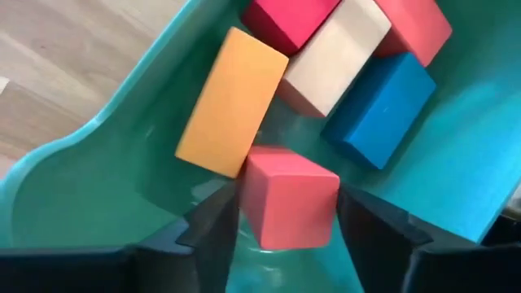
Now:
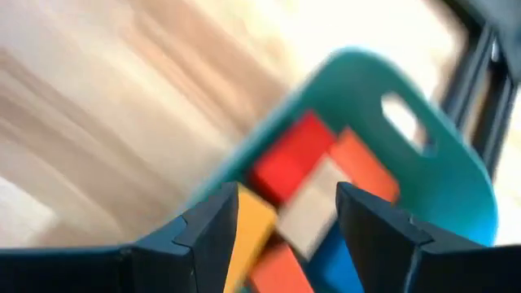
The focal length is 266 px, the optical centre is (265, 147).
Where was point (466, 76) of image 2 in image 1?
out of view
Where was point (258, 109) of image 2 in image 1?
out of view
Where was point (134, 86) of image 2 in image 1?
out of view
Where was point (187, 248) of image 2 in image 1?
on the gripper
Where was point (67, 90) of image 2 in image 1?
out of view
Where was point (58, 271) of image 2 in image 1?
on the gripper
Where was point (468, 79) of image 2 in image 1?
out of view
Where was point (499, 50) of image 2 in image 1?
out of view
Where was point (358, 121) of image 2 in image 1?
out of view
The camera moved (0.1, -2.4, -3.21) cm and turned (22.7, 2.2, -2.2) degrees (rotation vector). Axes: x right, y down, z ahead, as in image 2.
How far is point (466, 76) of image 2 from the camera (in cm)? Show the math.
In image 1: out of view, so can't triangulate
Depth ≈ 28.1 cm
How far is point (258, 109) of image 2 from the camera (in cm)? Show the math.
In image 1: out of view, so can't triangulate
Depth ≈ 20.5 cm
